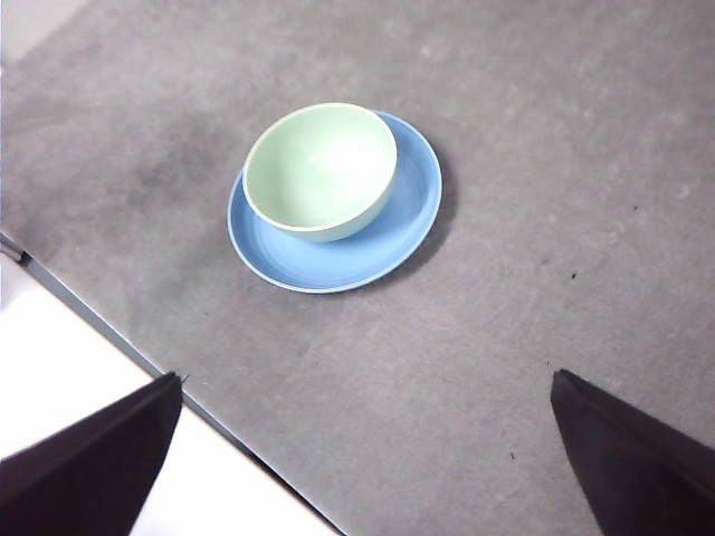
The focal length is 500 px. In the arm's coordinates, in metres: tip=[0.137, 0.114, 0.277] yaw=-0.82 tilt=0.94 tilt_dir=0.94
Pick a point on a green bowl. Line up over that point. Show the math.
Green bowl: pixel (318, 172)
Spot straight below the gripper: (459, 507)
Error right in the image ≈ -0.103 m
Error up in the image ≈ 0.285 m
Image right, in the arm's axes = (cos(yaw), sin(yaw)) = (cos(-0.82), sin(-0.82)) = (0.682, -0.731)
Image up, in the arm's axes = (-sin(yaw), cos(yaw)) = (0.731, 0.682)
Move = error right × image right + error up × image up = -0.103 × (0.682, -0.731) + 0.285 × (0.731, 0.682) = (0.138, 0.270) m
New position = tip + move = (0.137, 0.114) + (0.138, 0.270) = (0.275, 0.384) m
Length of the move = √(0.138² + 0.270²) = 0.303 m
Lined up before the move (within 0.02 m)? 0.303 ≥ 0.02, so no
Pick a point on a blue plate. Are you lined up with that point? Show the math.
Blue plate: pixel (294, 262)
Spot straight below the gripper: (459, 507)
Error right in the image ≈ -0.127 m
Error up in the image ≈ 0.198 m
Image right, in the arm's axes = (cos(yaw), sin(yaw)) = (cos(-0.82), sin(-0.82)) = (0.682, -0.731)
Image up, in the arm's axes = (-sin(yaw), cos(yaw)) = (0.731, 0.682)
Move = error right × image right + error up × image up = -0.127 × (0.682, -0.731) + 0.198 × (0.731, 0.682) = (0.058, 0.228) m
New position = tip + move = (0.137, 0.114) + (0.058, 0.228) = (0.195, 0.342) m
Length of the move = √(0.058² + 0.228²) = 0.235 m
Lined up (within 0.02 m)? 0.235 ≥ 0.02, so no
